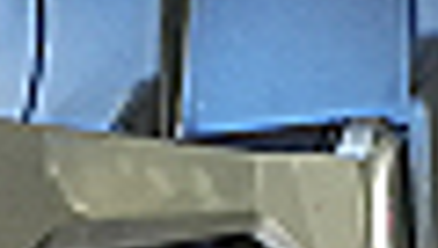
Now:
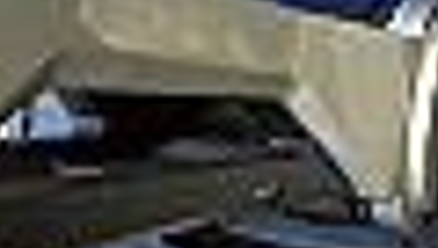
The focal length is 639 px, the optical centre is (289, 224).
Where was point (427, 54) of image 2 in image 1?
[377, 169]
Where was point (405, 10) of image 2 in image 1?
[352, 132]
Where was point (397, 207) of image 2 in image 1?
out of view
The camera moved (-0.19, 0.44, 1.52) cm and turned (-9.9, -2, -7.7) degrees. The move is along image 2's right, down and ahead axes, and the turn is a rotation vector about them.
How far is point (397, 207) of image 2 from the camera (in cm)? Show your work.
In image 1: out of view, so can't triangulate
Depth ~ 32.8 cm
